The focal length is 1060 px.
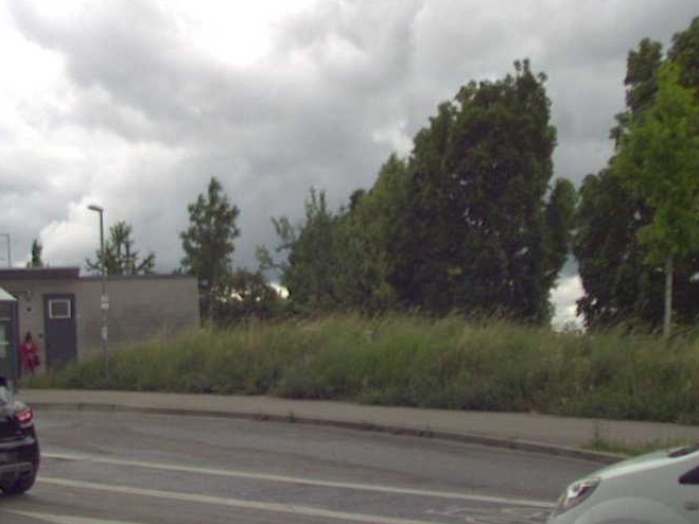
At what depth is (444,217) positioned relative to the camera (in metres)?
33.6

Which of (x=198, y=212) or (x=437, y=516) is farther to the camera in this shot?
(x=198, y=212)

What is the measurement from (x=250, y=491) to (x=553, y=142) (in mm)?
25304

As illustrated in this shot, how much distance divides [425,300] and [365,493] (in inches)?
910

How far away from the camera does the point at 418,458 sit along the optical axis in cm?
1385

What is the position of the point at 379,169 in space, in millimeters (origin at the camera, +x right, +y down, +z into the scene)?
(1188, -3766, 45483)

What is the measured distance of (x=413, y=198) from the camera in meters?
34.7

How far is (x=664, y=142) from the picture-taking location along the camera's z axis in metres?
19.9

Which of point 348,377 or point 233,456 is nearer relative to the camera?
point 233,456

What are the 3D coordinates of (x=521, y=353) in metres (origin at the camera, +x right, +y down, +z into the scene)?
(3.29, 1.75, 20.79)

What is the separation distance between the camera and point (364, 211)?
44120mm

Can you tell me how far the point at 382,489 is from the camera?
11.2m

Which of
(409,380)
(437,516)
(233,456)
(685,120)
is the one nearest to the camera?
(437,516)

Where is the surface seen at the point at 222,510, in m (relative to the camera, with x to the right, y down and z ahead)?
(-1.21, 2.28, 9.81)

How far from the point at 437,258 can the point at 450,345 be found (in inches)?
620

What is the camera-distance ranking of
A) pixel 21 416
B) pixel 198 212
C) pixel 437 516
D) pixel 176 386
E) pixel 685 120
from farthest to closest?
pixel 198 212
pixel 176 386
pixel 685 120
pixel 21 416
pixel 437 516

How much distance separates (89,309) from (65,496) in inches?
982

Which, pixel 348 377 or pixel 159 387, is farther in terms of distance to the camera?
pixel 159 387

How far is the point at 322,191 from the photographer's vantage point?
3451 centimetres

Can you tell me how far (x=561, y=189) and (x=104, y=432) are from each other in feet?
68.4

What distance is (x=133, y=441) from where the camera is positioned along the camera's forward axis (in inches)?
646

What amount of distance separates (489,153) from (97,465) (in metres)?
22.2

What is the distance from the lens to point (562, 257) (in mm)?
35282
